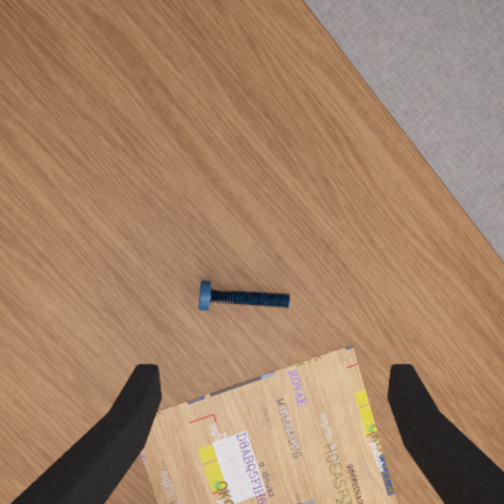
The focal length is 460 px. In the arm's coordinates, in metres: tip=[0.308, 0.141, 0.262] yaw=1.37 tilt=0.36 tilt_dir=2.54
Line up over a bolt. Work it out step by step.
Bolt: pixel (240, 298)
Spot straight below the gripper: (231, 284)
Gap right in the image ≈ 0.007 m
Gap up in the image ≈ -0.012 m
Image right, in the arm's axes = (cos(yaw), sin(yaw)) = (cos(1.37), sin(1.37)) = (0.199, 0.980)
Image up, in the arm's axes = (-sin(yaw), cos(yaw)) = (-0.980, 0.199)
Move = gap right × image right + gap up × image up = 0.007 × (0.199, 0.980) + (-0.012) × (-0.980, 0.199) = (0.013, 0.004) m
New position = tip + move = (0.308, 0.141) + (0.013, 0.004) = (0.321, 0.145) m
Distance to move = √(0.013² + 0.004²) = 0.014 m
Lined up already (within 0.02 m)? 0.014 < 0.02, so yes
